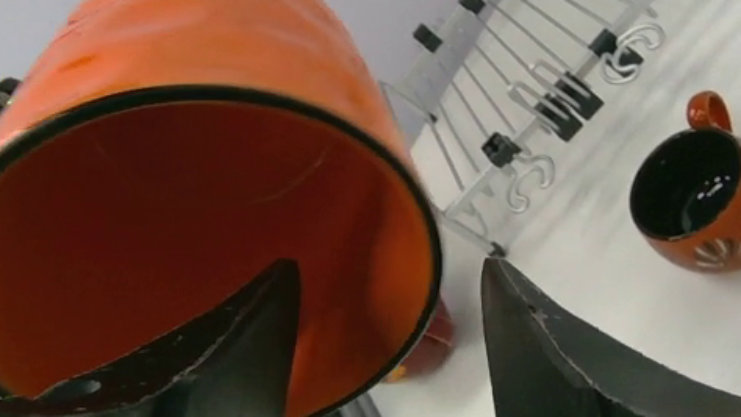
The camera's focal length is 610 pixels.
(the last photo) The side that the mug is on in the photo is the right.
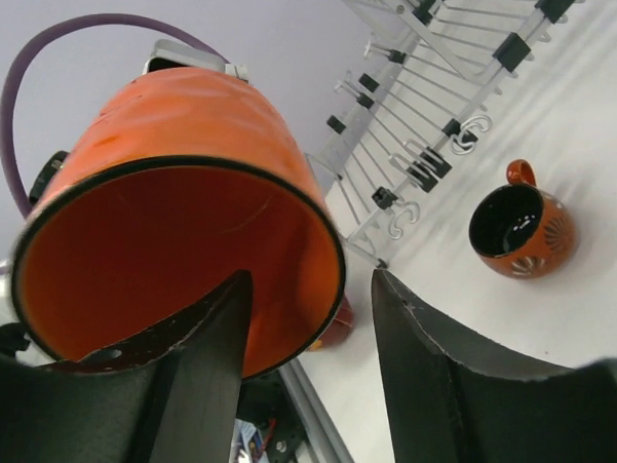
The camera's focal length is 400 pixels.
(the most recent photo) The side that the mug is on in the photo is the right.
